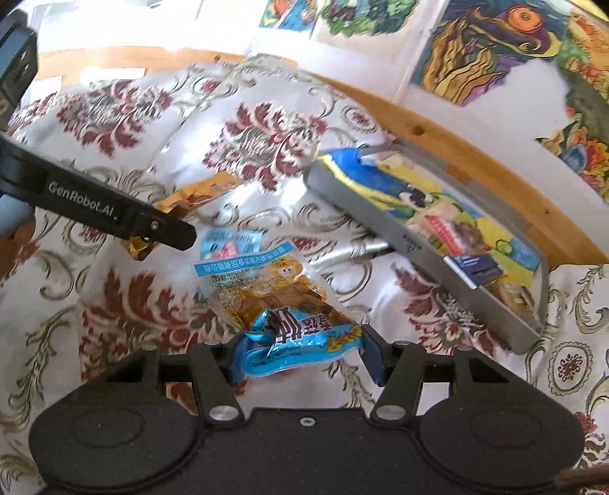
1. How far away does the spot at pixel x=302, y=29 sit from the point where this was shot?
[A] 38.8 cm [B] 60.4 cm [C] 24.9 cm [D] 94.0 cm
[B]
2. Depth ordering question: the spot at pixel x=419, y=237 in front of the spot at pixel x=316, y=27 relative to the camera?
[A] Yes [B] No
[A]
3. Looking at this photo, what's the depth of the light blue packet @ x=230, y=243?
[A] 15.2 cm [B] 3.8 cm [C] 30.4 cm [D] 7.6 cm
[C]
